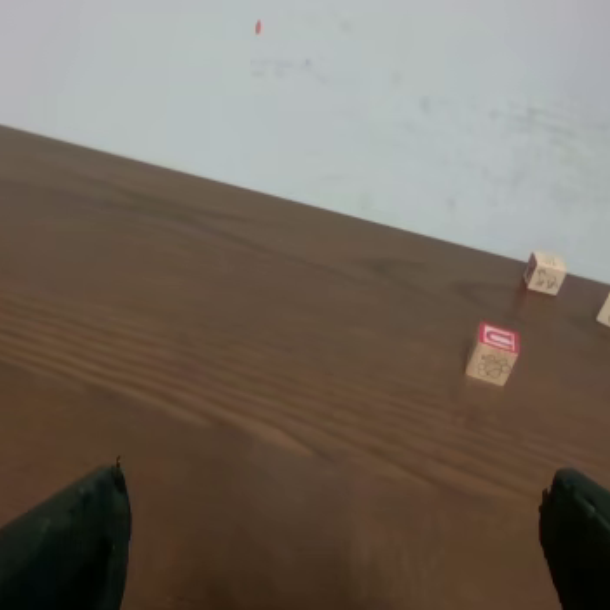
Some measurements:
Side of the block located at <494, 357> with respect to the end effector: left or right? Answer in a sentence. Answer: Relative to the end effector, the block located at <494, 357> falls on the right.
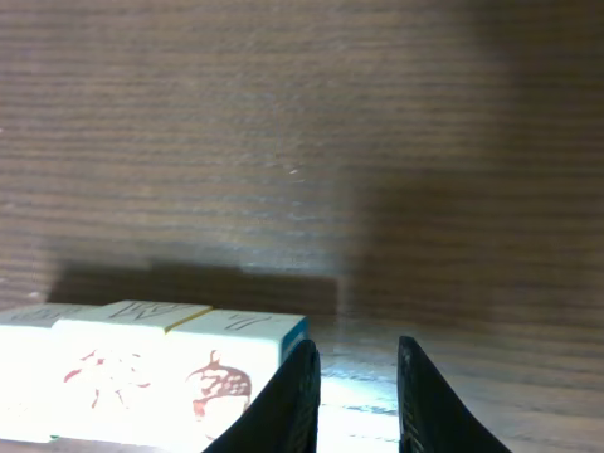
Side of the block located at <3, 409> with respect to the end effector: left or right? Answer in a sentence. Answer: Relative to the end effector, the block located at <3, 409> falls on the left.
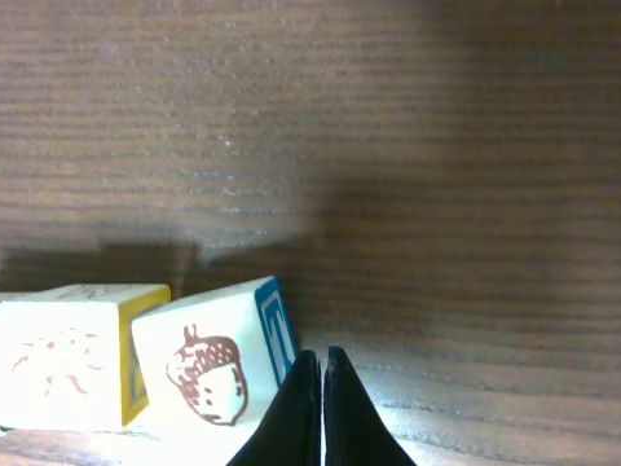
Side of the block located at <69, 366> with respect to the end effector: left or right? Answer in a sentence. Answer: Relative to the end effector, the block located at <69, 366> falls on the left.
